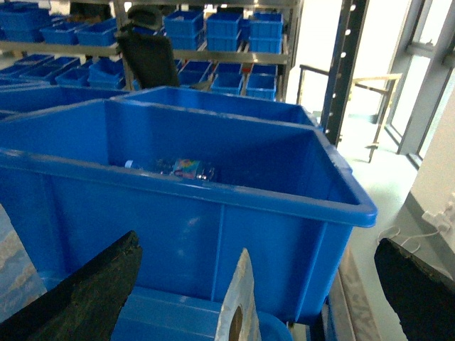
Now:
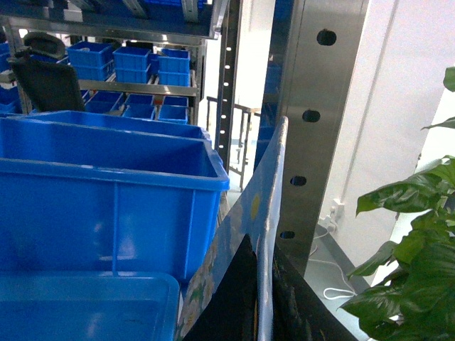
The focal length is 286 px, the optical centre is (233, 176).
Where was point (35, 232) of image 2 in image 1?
hidden
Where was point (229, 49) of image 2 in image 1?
[353, 8]
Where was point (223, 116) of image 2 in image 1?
[334, 95]
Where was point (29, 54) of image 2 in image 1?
[131, 27]
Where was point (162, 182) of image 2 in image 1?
[283, 209]
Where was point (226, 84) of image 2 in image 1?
[343, 54]
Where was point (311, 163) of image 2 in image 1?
out of view
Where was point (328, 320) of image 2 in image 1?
on the gripper
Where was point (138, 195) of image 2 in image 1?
[249, 221]
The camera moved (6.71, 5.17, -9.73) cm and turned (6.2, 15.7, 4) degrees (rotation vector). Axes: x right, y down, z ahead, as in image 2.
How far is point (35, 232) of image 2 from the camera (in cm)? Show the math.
Same point in image 1: hidden, so can't triangulate
Depth: about 36.4 cm
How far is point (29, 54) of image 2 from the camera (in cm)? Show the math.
Same point in image 1: (131, 27)
Lens distortion: small
Corrected for the turn = (131, 27) rotated by (-6.2, -15.7, -4) degrees = (28, 56)
Shift in y = 56 - 54 = 2 px, too small to triangulate
Depth: about 153.5 cm
